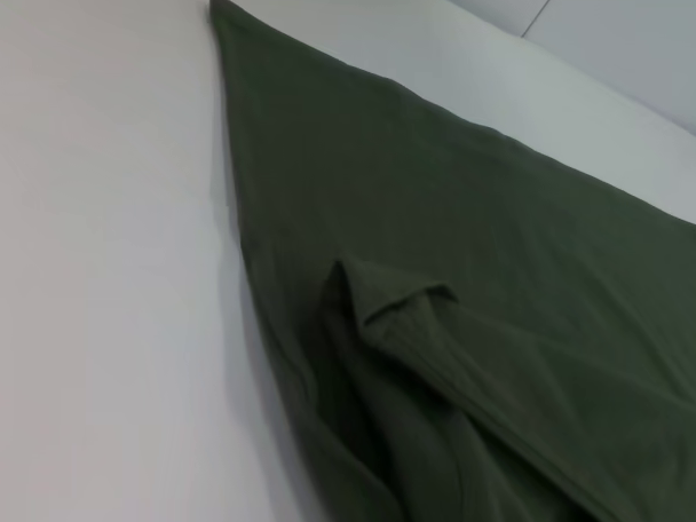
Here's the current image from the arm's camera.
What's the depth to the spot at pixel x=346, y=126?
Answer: Looks like 0.426 m.
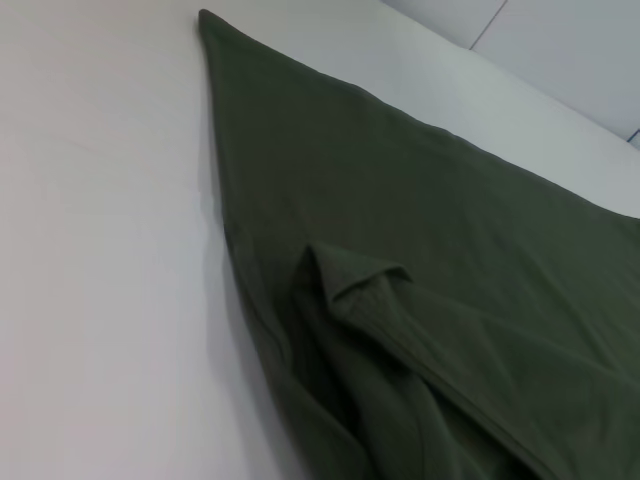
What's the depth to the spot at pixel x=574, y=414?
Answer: Looks like 0.332 m.
